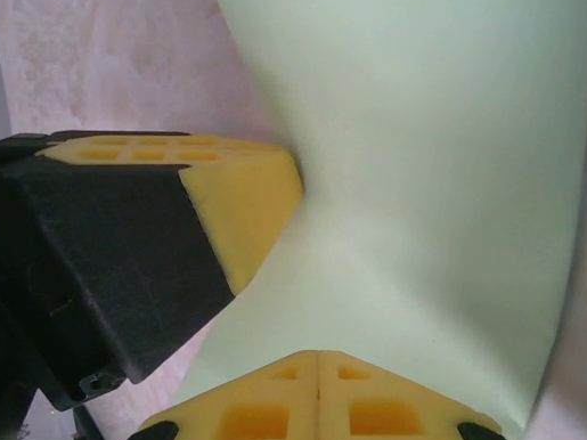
Distance of the spot at (528, 255) from camera < 20 cm? Reply YES or NO. Answer: YES
Let me know the depth of the sheet at (443, 132). Round it. Answer in a sentence. Answer: The depth of the sheet at (443, 132) is 9 cm.
Judging from the image, how far is the spot at (178, 33) from the sheet at (443, 132)? Round it. Answer in a sentence. Answer: A string stretched from the spot at (178, 33) to the sheet at (443, 132) would measure 12 cm.
Work out how far the spot at (553, 244) is from the spot at (131, 105). Round it. Answer in a sentence. Answer: The Euclidean distance from the spot at (553, 244) to the spot at (131, 105) measures 20 cm.
Compute the depth of the spot at (227, 212) in camera coordinates. Round it. Answer in a sentence. Answer: The range from the camera to the spot at (227, 212) is 11 cm.
Tell me how far into the scene the spot at (178, 33) sits, measured from the camera. Round it. Answer in a sentence. Answer: The range from the camera to the spot at (178, 33) is 17 cm.
